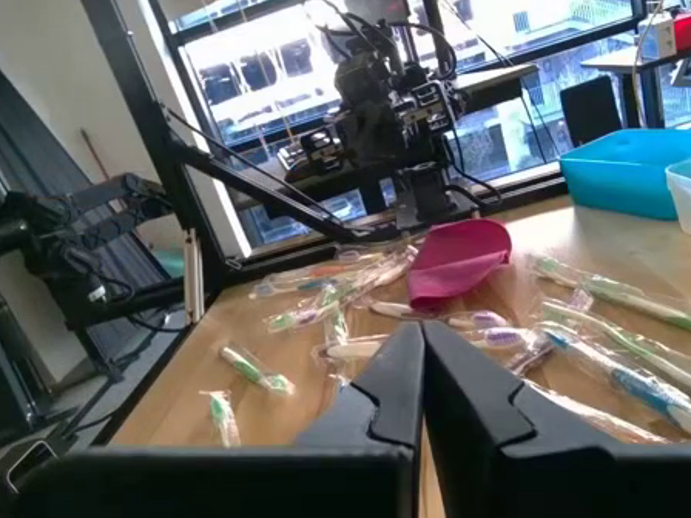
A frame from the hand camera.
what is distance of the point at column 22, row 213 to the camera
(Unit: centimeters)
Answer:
80.7 cm
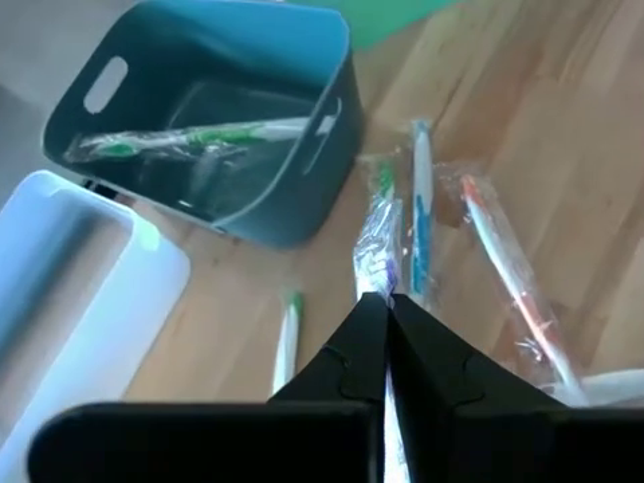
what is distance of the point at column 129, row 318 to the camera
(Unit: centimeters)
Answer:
28.1 cm
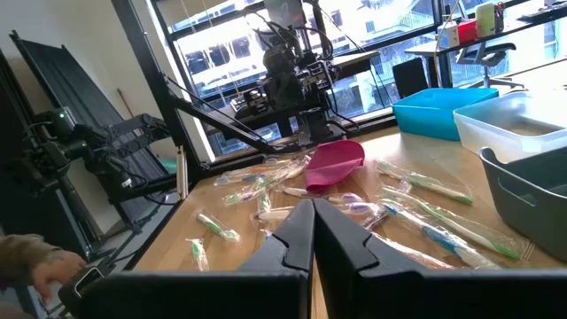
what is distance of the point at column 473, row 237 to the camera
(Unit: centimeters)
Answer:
31.2 cm
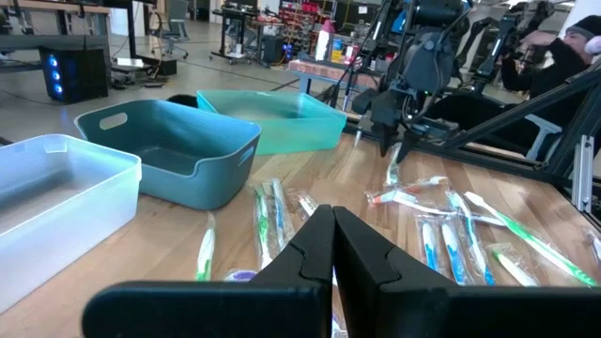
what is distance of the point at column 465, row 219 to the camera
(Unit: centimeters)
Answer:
43.7 cm
